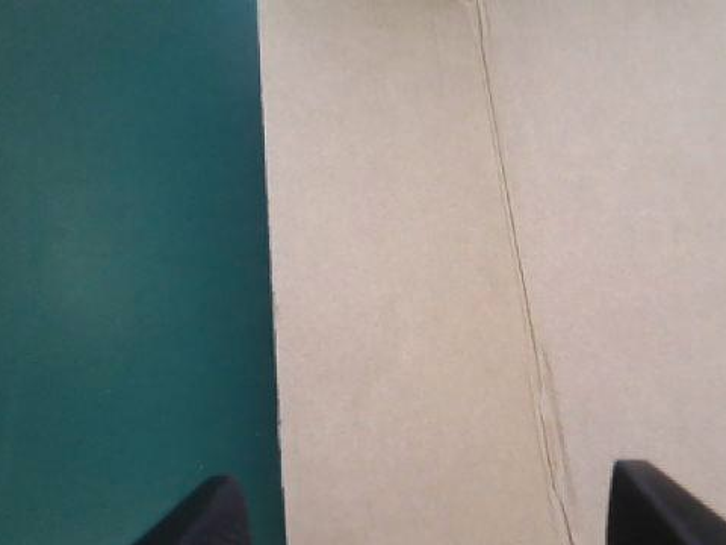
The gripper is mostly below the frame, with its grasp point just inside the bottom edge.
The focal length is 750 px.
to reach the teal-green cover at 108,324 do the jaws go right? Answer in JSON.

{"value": false}

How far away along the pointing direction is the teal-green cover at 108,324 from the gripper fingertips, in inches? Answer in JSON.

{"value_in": 7.5}

